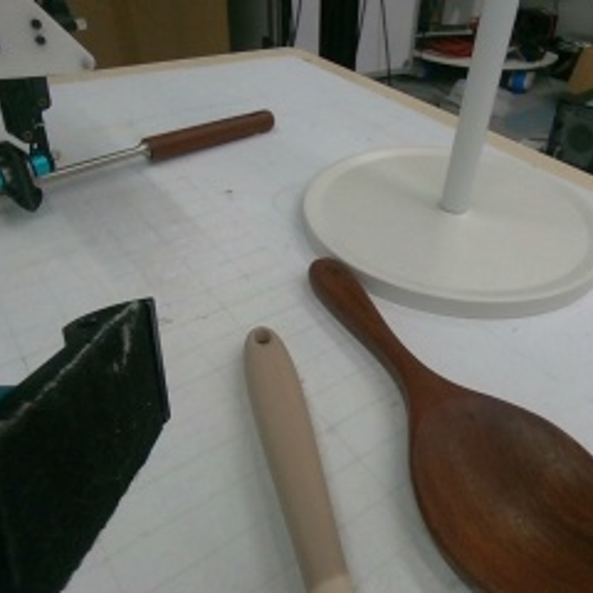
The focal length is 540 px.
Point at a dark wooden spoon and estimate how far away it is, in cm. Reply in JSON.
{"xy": [505, 483], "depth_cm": 19.9}
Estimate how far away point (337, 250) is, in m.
0.32
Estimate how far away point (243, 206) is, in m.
0.38
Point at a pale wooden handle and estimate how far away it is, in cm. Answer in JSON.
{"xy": [295, 455], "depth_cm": 20.2}
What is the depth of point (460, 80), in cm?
271.0
